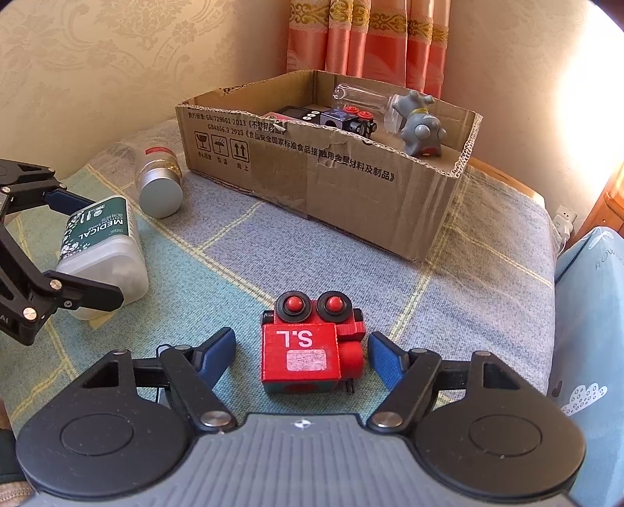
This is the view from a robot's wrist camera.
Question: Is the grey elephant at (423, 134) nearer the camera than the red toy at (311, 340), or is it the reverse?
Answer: The red toy

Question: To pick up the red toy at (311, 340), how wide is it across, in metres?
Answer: 0.047m

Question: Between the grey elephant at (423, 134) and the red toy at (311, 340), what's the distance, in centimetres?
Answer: 25.3cm

